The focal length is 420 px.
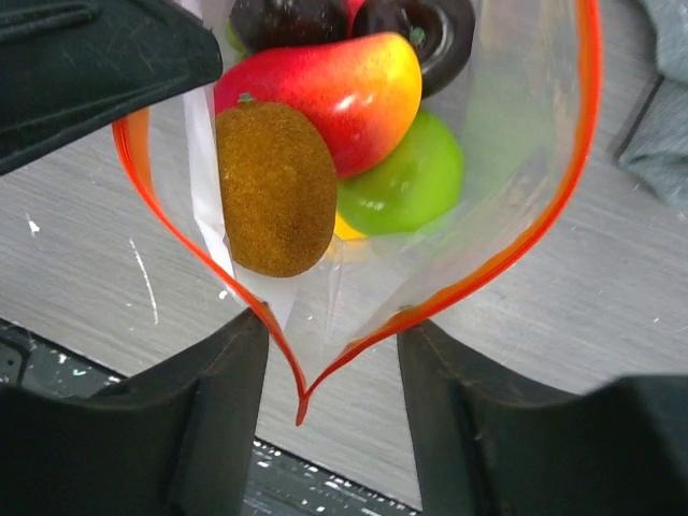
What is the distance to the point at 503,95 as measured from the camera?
0.311 meters

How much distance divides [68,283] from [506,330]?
1.295 feet

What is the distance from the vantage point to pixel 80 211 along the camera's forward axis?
376mm

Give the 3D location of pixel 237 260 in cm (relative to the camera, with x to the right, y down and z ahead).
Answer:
(-3.9, -0.1, 16.4)

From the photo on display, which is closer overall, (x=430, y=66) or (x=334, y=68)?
(x=334, y=68)

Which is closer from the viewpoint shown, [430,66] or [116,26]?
[116,26]

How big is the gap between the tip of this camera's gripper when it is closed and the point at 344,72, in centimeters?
10.0

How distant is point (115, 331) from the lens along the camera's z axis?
392mm

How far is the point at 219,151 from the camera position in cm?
14.7

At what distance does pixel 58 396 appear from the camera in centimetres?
41.4

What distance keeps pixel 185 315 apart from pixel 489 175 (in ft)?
0.931

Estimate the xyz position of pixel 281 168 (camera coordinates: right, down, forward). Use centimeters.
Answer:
(-2.0, -3.4, 15.0)

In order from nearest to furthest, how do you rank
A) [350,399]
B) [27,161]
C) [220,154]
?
[27,161] < [220,154] < [350,399]

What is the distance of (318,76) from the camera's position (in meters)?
0.175

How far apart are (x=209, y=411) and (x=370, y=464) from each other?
346mm

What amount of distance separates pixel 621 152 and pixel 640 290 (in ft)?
0.356

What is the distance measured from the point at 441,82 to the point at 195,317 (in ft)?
0.922

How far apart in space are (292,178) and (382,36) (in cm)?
8.1

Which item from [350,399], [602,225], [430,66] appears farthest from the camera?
[350,399]

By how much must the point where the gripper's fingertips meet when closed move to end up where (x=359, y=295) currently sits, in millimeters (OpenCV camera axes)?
(20, 9, 200)

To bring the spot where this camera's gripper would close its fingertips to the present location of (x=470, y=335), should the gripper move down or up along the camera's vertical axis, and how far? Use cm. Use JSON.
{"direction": "down", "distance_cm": 4.3}

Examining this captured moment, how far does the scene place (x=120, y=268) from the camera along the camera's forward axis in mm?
381

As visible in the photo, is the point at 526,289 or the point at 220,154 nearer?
the point at 220,154

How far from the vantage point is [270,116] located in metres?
0.154

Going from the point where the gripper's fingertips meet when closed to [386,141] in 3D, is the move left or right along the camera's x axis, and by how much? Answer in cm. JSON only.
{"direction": "right", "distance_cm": 2.4}

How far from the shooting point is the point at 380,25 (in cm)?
20.8

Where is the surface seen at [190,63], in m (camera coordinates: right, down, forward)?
(-0.041, -0.056, 0.118)
